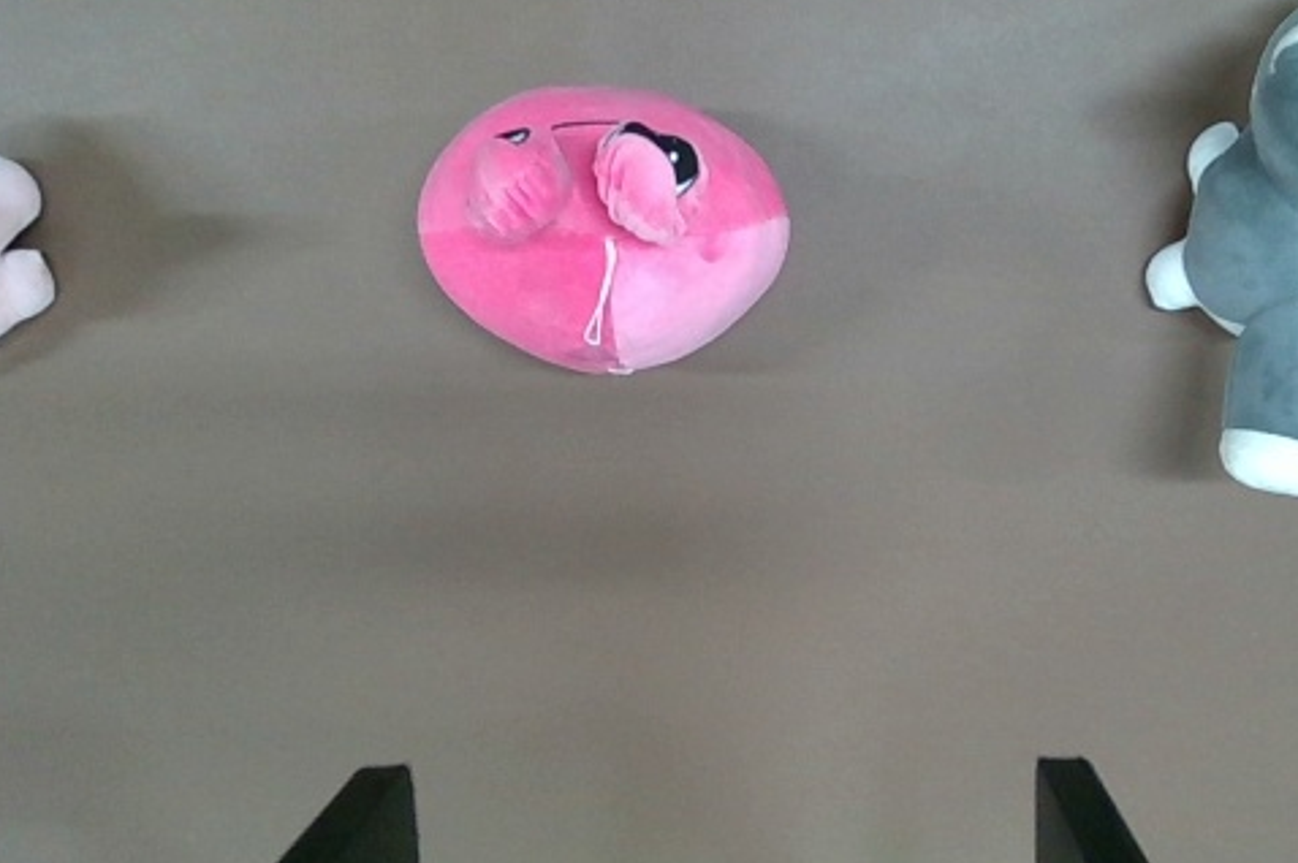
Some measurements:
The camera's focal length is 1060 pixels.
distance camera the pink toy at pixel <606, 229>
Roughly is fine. Approx. 48cm
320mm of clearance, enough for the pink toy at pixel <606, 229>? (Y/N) Y
